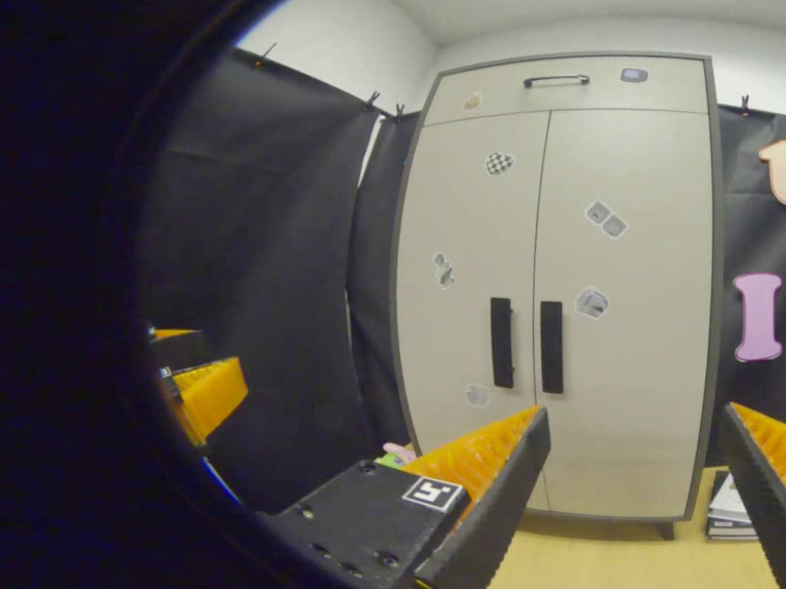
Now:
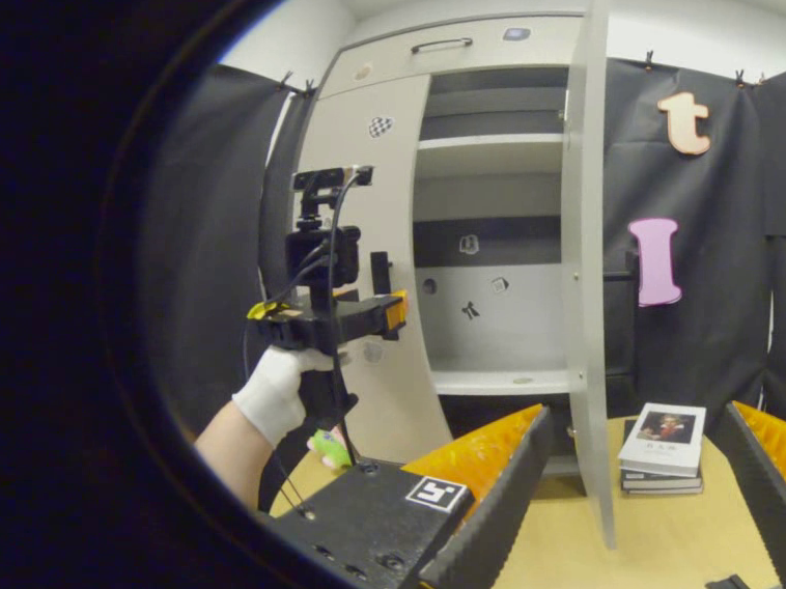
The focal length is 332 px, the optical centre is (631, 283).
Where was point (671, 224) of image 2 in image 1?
[775, 279]
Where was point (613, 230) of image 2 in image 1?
[721, 286]
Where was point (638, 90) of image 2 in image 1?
[739, 138]
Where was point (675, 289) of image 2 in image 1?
[776, 345]
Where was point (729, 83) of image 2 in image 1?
out of view
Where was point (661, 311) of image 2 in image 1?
[761, 367]
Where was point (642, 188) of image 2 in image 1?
[747, 241]
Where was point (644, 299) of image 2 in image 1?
[744, 354]
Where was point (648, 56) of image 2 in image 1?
[744, 101]
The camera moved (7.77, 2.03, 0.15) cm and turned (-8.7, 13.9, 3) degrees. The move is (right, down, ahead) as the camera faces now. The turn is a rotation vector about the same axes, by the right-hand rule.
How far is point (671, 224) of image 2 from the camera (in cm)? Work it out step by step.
In image 1: (775, 279)
Lens distortion: too large to triangulate
Depth by eye ≈ 106.3 cm
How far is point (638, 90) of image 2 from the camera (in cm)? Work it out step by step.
In image 1: (739, 138)
Lens distortion: too large to triangulate
Depth by eye ≈ 101.1 cm
